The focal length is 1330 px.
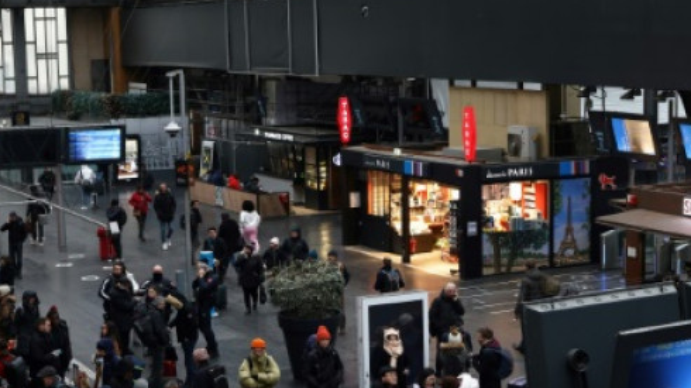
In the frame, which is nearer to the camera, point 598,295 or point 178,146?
point 598,295

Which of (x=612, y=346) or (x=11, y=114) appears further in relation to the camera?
(x=11, y=114)

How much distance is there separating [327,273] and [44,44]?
43372 mm

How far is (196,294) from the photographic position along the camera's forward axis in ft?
66.0

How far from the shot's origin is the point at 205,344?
21.7m

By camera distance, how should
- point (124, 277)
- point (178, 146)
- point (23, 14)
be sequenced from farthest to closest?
point (23, 14) > point (178, 146) > point (124, 277)

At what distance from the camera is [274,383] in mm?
15535

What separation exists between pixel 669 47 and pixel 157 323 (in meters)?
11.4

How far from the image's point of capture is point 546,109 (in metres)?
29.2

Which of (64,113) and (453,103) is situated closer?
(453,103)

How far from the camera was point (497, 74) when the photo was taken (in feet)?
96.6

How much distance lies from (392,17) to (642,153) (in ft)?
32.4

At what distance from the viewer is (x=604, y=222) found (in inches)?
901

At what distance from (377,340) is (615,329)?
9.12m

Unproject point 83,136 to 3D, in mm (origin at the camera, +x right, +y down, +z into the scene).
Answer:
(-5930, -1314, 30522)

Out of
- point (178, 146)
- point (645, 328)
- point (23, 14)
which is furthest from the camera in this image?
point (23, 14)

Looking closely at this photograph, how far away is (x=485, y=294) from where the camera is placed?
26.0 metres

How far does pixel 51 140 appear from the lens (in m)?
30.0

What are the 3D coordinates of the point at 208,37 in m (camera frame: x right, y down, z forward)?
(-4.69, -5.35, 45.71)

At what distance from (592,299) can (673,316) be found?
0.68 m

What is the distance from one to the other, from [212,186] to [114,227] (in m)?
12.1

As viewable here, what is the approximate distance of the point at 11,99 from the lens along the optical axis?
58116 mm

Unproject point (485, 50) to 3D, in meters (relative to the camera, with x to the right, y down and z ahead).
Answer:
(3.17, -3.25, 29.87)
